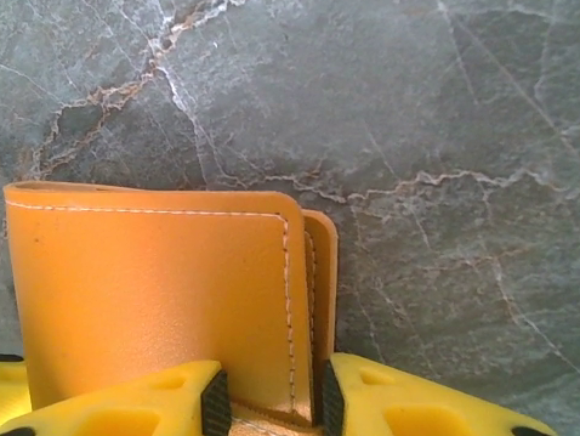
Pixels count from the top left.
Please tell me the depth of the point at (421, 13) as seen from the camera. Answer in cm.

Depth: 7.4 cm.

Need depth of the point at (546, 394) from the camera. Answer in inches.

It's roughly 3.4 in from the lens.

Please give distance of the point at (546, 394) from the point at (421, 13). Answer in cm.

My estimate is 6.9 cm.

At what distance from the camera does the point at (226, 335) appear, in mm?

Looks like 89 mm.

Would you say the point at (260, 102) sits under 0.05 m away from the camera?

No

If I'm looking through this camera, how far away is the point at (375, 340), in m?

The point at (375, 340) sits about 0.097 m away.

